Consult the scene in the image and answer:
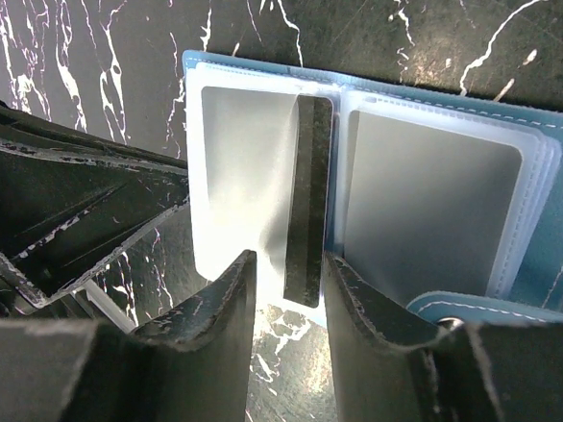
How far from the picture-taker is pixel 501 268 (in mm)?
101

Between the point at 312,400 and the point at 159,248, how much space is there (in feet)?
0.43

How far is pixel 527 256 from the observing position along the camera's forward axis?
10.0 centimetres

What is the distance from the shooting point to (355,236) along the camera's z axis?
0.428 feet

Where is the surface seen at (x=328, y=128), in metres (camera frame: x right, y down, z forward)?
(0.016, -0.028, 0.125)

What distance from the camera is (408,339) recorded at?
2.63 inches

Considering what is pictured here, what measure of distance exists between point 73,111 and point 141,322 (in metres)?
0.16

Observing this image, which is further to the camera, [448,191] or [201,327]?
[448,191]

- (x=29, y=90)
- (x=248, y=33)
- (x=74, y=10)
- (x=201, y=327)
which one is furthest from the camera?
(x=29, y=90)

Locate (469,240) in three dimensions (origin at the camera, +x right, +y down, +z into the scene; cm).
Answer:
(5.3, 0.8, 10.4)

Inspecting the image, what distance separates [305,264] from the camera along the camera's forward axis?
151 millimetres

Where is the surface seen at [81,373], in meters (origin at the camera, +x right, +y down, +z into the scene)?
(-0.017, 0.014, 0.033)

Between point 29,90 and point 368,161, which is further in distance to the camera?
point 29,90

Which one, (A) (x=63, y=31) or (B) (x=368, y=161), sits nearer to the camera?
(B) (x=368, y=161)

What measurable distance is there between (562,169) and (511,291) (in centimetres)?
3.6

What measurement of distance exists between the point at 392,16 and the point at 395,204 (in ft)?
0.18

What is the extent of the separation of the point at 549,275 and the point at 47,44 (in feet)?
1.01

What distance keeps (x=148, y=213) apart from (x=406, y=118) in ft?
0.38

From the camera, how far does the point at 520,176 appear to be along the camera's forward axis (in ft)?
0.30

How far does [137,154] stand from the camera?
6.55 inches

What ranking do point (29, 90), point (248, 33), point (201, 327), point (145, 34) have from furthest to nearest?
point (29, 90) → point (145, 34) → point (248, 33) → point (201, 327)

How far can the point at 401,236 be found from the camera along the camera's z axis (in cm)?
11.8

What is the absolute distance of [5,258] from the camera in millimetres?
135
